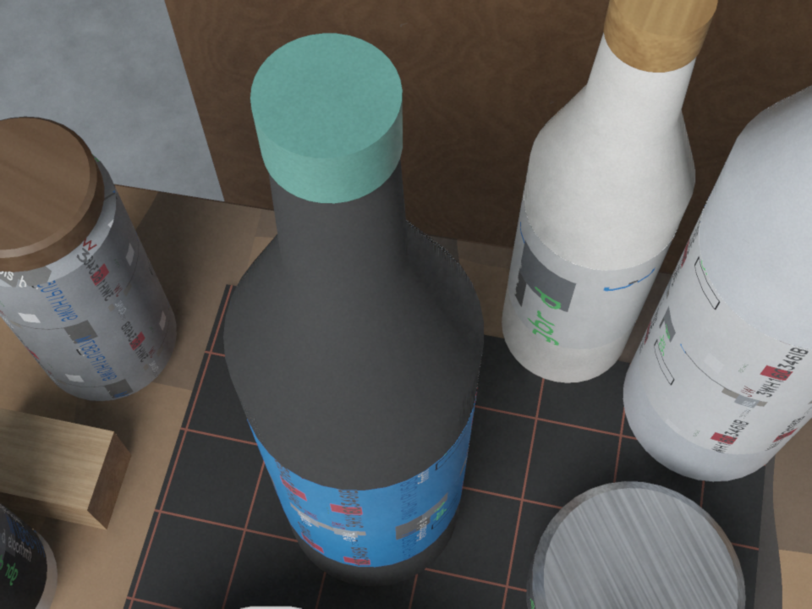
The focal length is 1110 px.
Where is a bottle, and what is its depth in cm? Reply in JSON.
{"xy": [605, 194], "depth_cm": 37.7}
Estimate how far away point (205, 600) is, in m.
0.473
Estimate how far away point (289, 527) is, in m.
0.487
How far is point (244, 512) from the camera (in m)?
0.490
